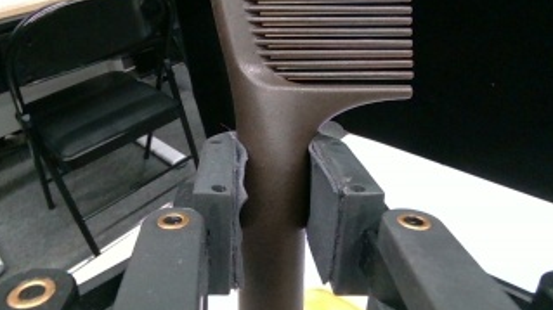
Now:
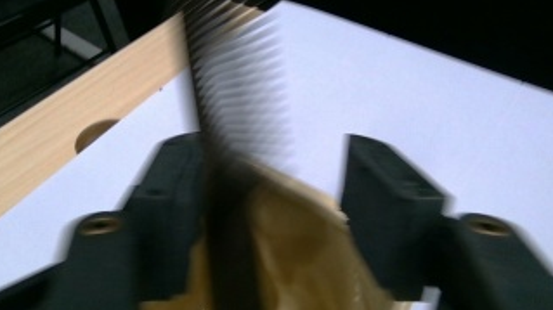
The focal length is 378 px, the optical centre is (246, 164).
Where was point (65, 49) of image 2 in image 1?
[152, 153]
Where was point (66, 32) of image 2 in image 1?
[156, 139]
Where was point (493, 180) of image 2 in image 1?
hidden
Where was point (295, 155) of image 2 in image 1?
hidden
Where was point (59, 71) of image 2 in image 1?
[147, 173]
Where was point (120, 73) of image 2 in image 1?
hidden
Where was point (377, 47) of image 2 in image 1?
[429, 175]
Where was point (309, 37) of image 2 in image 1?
[369, 165]
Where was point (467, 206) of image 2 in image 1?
out of view
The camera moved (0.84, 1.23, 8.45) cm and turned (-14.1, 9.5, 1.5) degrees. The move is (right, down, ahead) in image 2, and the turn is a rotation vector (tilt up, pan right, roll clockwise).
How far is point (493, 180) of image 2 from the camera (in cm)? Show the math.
Match in image 1: hidden, so can't triangulate
Depth by eye ~ 26.6 cm
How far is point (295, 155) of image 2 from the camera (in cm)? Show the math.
Match in image 1: hidden, so can't triangulate
Depth by eye ~ 27.9 cm
